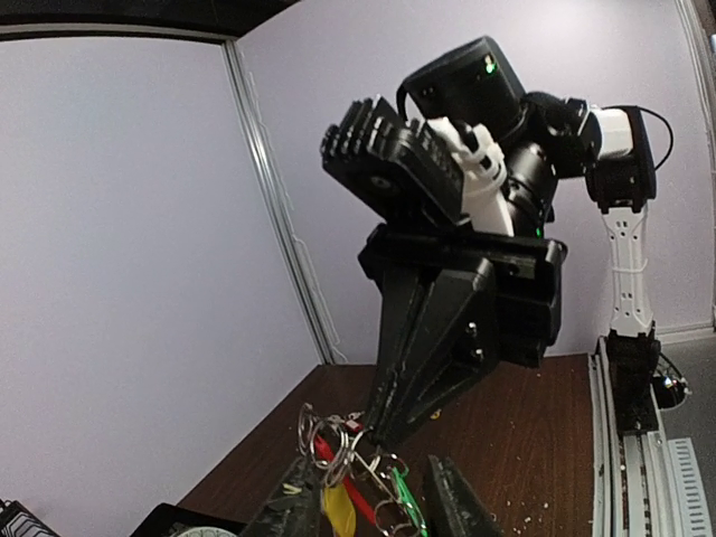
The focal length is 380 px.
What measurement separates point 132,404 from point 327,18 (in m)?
0.908

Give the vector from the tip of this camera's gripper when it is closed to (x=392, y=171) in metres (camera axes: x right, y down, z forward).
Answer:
(0.006, -0.086, 0.020)

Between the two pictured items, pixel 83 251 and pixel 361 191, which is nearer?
pixel 361 191

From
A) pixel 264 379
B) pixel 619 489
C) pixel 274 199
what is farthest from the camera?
pixel 274 199

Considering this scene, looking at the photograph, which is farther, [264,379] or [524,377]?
[264,379]

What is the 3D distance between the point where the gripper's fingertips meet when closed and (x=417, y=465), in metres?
0.543

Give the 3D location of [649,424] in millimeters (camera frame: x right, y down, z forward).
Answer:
(438, 226, 444)

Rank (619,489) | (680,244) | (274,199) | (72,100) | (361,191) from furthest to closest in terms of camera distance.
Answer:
(274,199) > (680,244) > (72,100) > (619,489) > (361,191)

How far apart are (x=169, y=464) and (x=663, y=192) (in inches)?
43.16

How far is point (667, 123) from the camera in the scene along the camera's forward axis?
50.0cm

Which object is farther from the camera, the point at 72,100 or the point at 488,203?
the point at 72,100

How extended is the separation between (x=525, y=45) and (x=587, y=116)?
0.506 m

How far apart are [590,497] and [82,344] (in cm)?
81.5

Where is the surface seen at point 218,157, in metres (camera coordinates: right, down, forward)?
(-0.362, -0.295, 0.828)

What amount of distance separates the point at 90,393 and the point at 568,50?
1055 millimetres

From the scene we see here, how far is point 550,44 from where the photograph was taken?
0.557 meters

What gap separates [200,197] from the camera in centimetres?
77.3

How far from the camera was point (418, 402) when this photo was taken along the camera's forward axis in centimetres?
16.0

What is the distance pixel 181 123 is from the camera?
733 millimetres

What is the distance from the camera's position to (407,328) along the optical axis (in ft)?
0.521

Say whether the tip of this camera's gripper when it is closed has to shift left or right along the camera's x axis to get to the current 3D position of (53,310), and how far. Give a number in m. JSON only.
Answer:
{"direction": "left", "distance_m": 0.520}

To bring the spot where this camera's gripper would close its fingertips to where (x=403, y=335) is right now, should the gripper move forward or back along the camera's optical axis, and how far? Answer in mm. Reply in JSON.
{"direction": "forward", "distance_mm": 64}

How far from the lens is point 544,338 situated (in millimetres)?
168

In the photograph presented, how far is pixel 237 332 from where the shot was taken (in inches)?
32.52

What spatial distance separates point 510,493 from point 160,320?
67.8cm

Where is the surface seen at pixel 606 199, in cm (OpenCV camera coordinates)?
(31.2, -10.5, 41.9)

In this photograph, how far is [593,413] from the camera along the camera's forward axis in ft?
1.747
